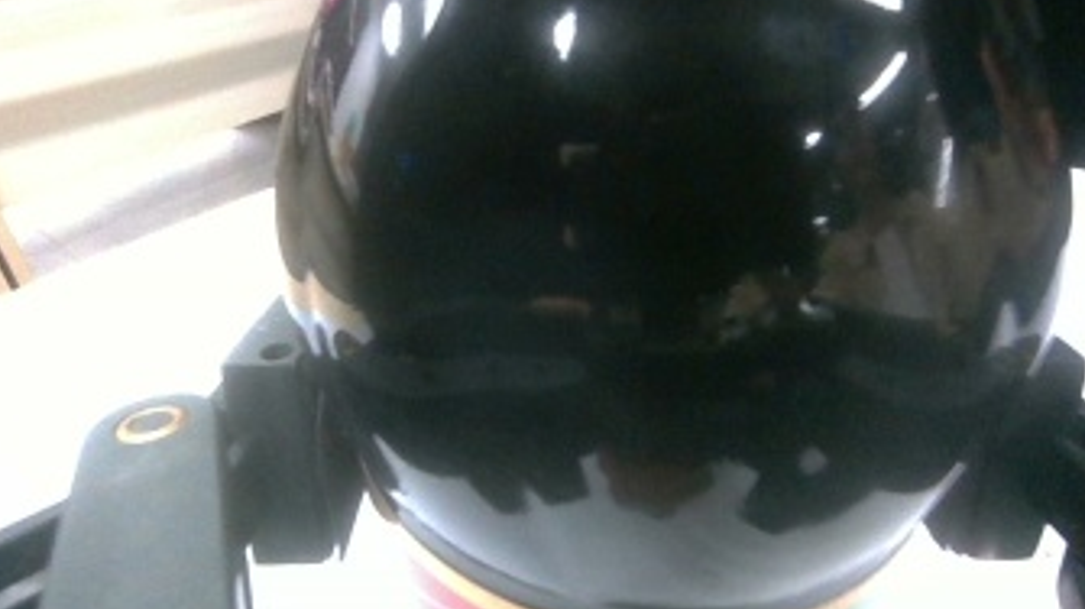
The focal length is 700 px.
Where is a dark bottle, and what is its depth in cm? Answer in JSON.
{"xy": [678, 192], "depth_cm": 5.1}
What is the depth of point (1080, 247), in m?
0.33
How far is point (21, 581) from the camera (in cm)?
6.3
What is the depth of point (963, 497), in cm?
7.7
